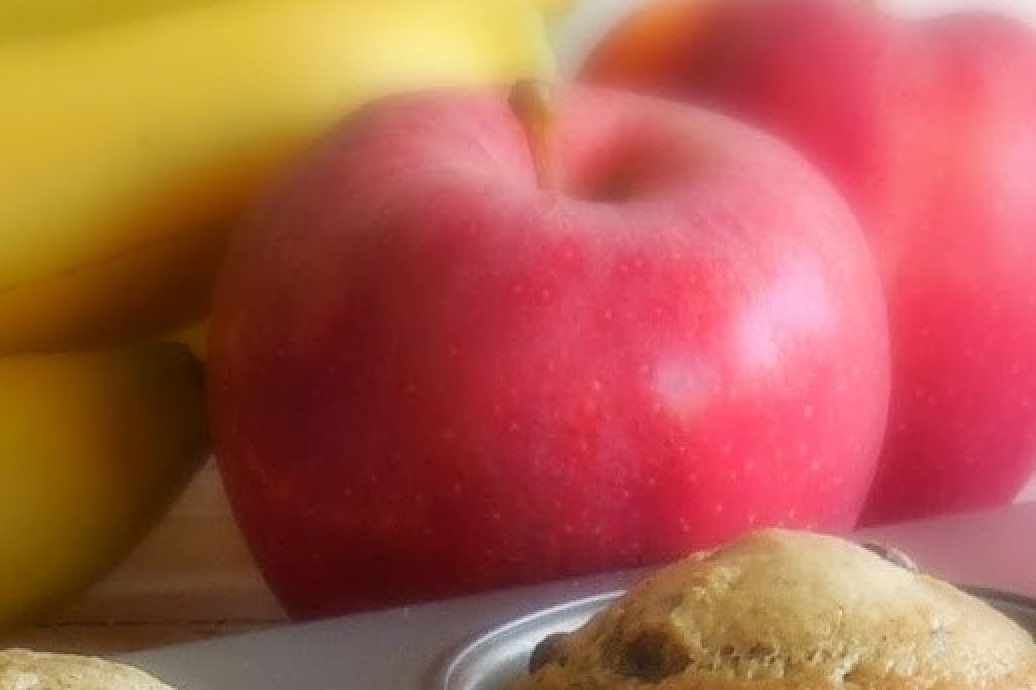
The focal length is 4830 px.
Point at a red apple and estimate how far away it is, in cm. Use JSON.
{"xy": [541, 343], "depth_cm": 49.5}
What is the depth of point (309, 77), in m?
0.55
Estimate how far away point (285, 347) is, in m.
0.52
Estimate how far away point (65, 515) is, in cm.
55.8
